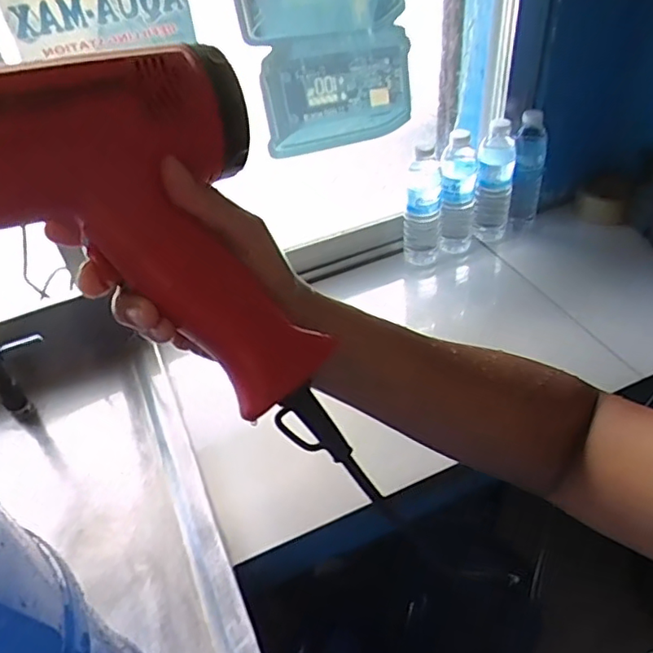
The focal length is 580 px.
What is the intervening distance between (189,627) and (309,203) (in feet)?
2.05

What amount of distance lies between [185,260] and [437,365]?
169 mm

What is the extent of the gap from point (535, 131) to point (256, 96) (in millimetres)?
456

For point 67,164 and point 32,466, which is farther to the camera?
point 32,466

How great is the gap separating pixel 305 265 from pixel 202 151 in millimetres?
668

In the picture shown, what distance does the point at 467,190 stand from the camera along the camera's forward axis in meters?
0.91

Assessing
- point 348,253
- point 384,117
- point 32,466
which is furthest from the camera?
point 348,253

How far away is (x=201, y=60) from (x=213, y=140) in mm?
39

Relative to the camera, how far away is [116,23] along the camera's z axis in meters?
0.65

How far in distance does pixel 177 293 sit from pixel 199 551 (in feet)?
1.39

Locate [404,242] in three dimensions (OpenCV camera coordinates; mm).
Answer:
(134, -145, 995)

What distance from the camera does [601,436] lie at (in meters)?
0.35

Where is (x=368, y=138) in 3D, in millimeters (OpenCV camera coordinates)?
(62, -278, 854)

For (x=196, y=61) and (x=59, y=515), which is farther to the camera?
(x=59, y=515)

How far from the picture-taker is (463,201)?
92.8cm

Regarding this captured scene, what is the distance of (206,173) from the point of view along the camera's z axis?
29.4 cm

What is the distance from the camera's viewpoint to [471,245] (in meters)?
1.01

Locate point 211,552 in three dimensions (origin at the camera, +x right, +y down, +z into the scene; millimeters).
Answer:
(-120, 236, 603)

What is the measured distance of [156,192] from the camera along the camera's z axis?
0.27 meters

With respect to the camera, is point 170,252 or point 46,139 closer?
point 46,139

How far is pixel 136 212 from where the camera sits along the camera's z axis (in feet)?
0.88

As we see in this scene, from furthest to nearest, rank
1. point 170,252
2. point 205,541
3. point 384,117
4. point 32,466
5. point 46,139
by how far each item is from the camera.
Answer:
point 384,117 → point 32,466 → point 205,541 → point 170,252 → point 46,139

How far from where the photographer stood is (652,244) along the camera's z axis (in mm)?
940
